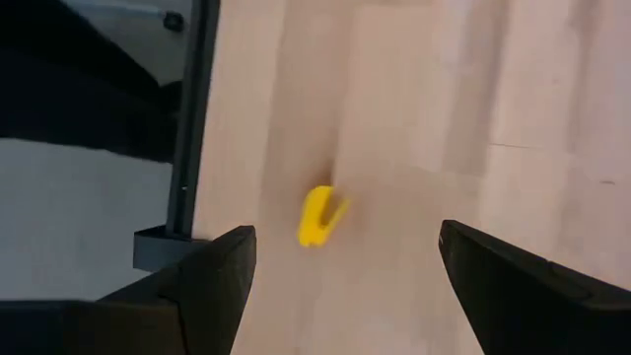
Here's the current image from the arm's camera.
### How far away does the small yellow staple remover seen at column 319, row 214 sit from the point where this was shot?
7.5 inches

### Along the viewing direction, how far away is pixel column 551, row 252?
7.5 inches

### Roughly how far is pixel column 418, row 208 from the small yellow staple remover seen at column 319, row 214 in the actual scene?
2.5 inches

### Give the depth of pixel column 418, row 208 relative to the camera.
7.9 inches

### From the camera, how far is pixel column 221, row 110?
8.4 inches

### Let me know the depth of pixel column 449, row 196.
7.8 inches

